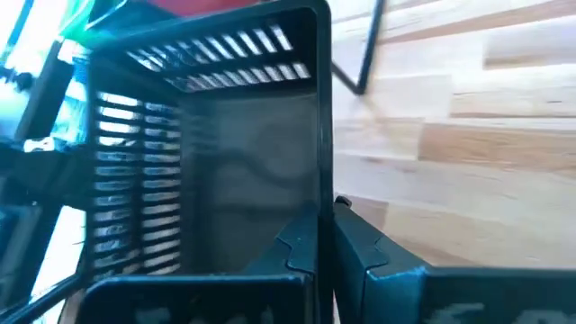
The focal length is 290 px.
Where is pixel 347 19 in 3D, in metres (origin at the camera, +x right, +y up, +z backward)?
(0.072, 0.188, -0.383)

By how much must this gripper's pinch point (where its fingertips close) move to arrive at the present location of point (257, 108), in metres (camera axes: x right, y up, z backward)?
(-0.031, 0.050, -0.062)

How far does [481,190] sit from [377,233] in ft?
0.695

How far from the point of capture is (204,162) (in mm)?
178

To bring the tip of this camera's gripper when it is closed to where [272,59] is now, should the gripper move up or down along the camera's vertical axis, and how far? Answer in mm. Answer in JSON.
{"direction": "up", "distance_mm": 69}

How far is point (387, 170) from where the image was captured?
29.3cm

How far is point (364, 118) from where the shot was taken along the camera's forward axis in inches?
12.83

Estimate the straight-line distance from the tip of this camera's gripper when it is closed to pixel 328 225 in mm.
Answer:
21

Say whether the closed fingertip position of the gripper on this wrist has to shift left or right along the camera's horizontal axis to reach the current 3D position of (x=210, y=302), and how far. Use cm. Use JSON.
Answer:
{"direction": "left", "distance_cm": 2.0}

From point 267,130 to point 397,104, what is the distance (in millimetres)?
191

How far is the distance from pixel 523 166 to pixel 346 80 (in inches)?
7.78

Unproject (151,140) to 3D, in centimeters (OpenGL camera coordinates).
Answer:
(-8.3, 1.2, -17.1)

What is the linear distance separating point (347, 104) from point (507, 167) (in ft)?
0.561

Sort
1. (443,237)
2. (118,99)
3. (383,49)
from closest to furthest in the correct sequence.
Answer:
(118,99)
(443,237)
(383,49)

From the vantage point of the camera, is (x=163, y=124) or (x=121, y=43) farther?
(x=163, y=124)

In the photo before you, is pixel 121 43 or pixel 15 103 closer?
pixel 121 43

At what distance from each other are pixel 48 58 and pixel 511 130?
0.970 meters

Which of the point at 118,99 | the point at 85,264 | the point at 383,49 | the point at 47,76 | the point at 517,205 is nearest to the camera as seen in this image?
the point at 85,264

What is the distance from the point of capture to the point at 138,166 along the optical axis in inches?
6.46

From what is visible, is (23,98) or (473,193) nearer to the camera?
(473,193)

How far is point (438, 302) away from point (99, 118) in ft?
0.559

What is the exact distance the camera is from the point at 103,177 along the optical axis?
149 mm

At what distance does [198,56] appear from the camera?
0.147 m

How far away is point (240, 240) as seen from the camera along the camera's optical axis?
167 mm

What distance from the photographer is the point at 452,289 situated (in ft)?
0.112

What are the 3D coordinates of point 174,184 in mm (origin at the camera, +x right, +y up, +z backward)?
(-72, -14, -177)

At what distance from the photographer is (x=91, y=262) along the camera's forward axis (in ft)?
0.455
